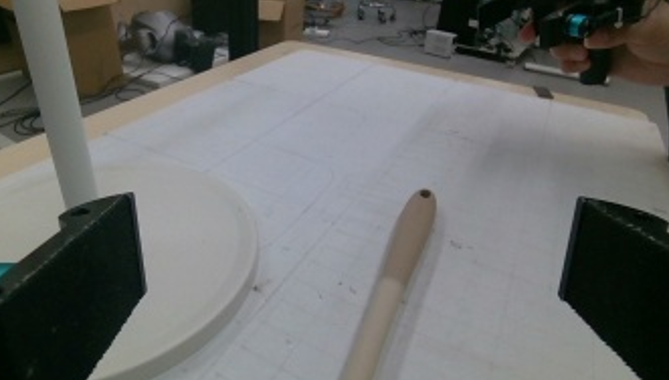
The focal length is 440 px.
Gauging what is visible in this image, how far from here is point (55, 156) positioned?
227 millimetres

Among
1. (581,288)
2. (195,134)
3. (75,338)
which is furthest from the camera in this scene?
(195,134)

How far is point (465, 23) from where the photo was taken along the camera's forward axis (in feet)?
9.908

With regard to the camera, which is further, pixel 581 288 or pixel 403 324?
pixel 403 324

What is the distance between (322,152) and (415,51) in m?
2.828

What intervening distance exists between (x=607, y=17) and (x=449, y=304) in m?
0.261

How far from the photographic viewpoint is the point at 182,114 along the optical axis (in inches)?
18.53

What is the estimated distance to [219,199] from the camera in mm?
321

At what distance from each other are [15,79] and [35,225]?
8.019 ft

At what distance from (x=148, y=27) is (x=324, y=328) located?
2.491 metres

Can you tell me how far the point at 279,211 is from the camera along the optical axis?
33.6cm

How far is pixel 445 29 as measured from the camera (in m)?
3.089

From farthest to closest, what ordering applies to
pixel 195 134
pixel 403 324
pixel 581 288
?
pixel 195 134
pixel 403 324
pixel 581 288

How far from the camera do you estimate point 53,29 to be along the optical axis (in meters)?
0.199

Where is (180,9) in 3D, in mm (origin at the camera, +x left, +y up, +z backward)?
(1057, 1244, -2940)

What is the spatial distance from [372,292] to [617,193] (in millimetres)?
272

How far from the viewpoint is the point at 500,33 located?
3.165 meters

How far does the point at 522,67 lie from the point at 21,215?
3.083m

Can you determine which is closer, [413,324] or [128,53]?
[413,324]

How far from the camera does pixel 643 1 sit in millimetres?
358

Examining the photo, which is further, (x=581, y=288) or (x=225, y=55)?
(x=225, y=55)

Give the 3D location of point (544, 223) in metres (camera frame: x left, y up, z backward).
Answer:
(-0.164, -0.026, -0.353)

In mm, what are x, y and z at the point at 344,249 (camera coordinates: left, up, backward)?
(-6, -41, -304)
